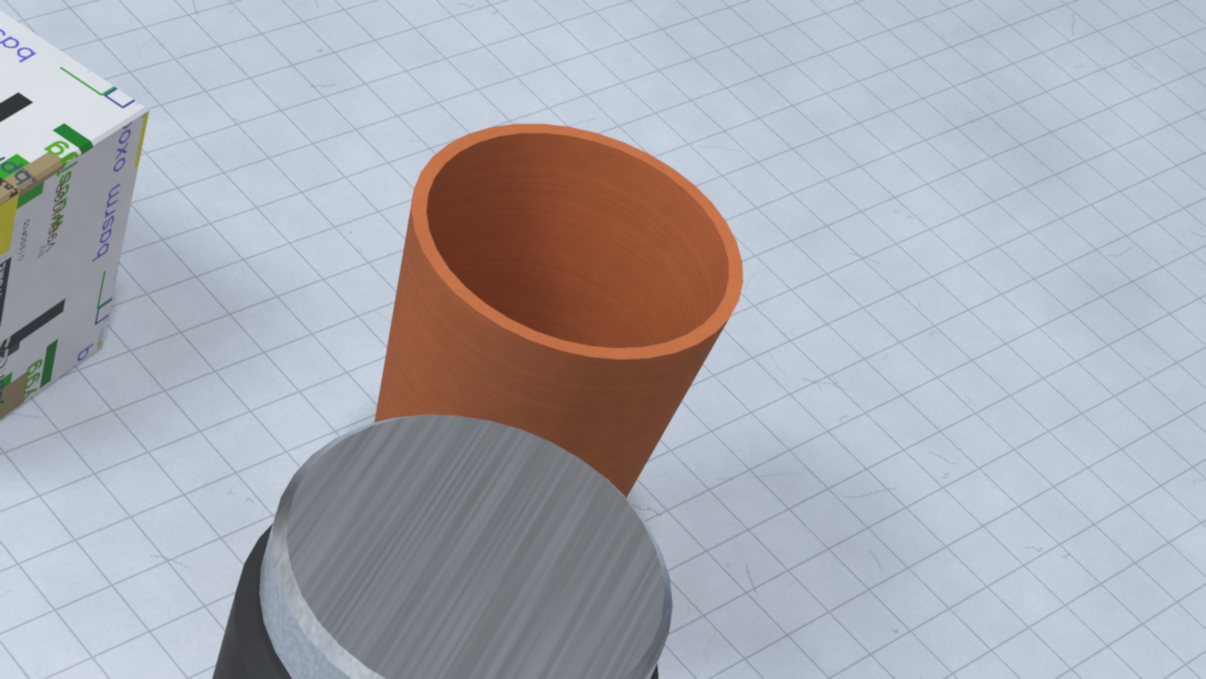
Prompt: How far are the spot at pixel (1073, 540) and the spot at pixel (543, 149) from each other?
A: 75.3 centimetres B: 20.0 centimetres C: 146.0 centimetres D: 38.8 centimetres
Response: B: 20.0 centimetres

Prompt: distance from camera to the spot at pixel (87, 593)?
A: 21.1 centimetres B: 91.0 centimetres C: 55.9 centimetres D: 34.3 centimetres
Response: C: 55.9 centimetres

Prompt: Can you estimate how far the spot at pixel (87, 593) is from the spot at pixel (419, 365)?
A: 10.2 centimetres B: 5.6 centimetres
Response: A: 10.2 centimetres

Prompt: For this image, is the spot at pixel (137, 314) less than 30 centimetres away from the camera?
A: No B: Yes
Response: A: No

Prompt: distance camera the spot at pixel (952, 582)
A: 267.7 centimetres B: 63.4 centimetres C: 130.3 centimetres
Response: B: 63.4 centimetres

